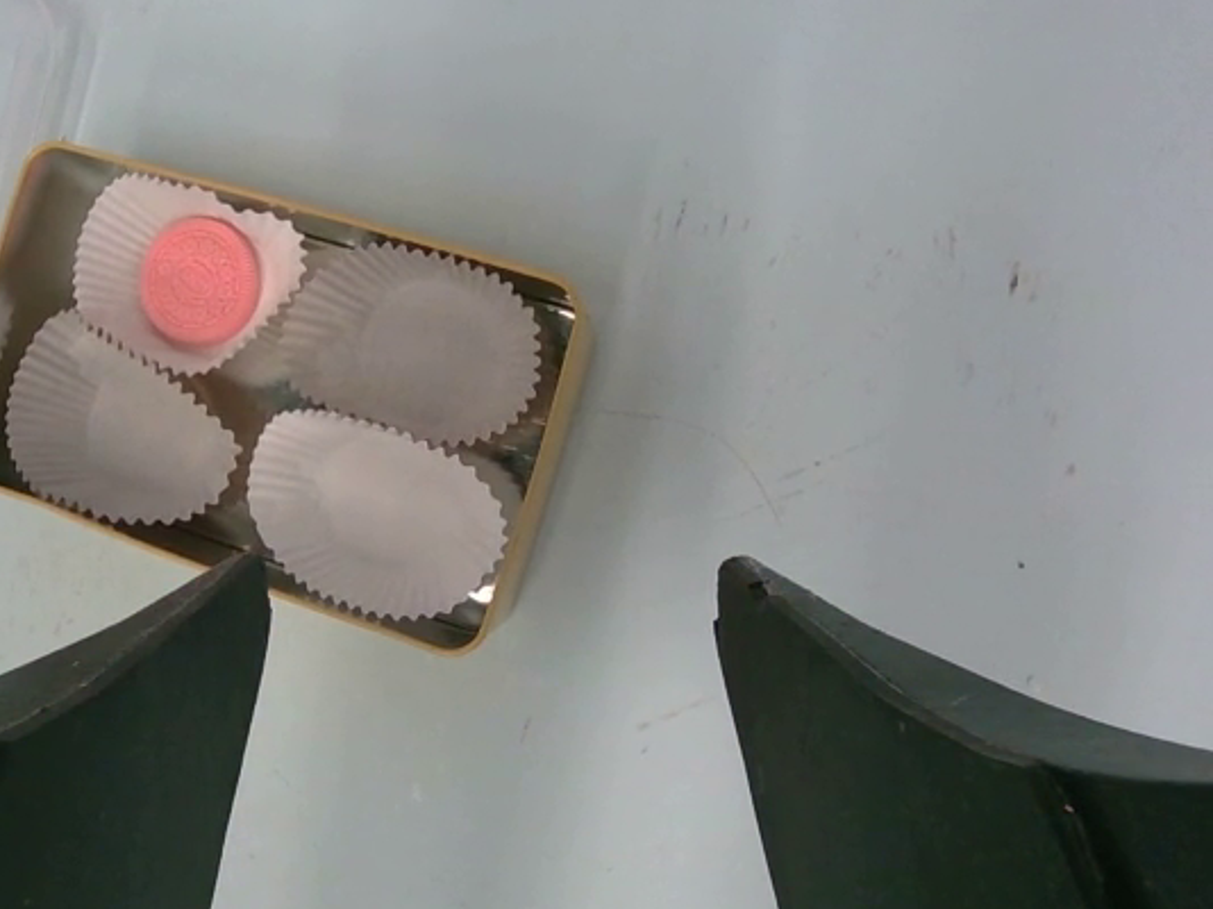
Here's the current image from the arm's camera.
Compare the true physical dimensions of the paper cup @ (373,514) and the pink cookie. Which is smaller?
pink cookie
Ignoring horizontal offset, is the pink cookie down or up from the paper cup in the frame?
up
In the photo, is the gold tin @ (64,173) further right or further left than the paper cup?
left
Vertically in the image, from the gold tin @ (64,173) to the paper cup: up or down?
down
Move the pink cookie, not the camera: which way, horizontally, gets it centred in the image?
right
